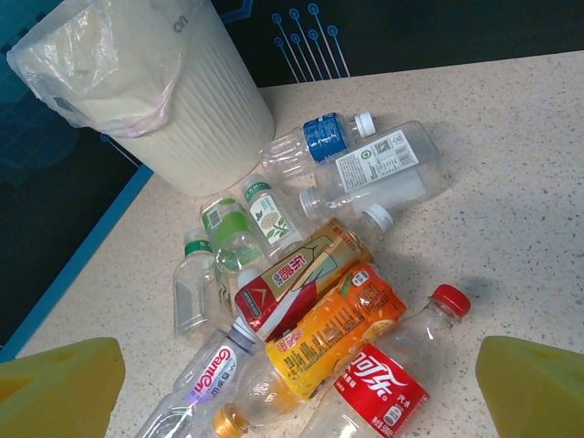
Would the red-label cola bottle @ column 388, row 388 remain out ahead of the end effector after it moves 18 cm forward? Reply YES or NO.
NO

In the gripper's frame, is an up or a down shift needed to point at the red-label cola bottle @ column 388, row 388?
down

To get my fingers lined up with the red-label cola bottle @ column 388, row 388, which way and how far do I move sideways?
right by 67 mm

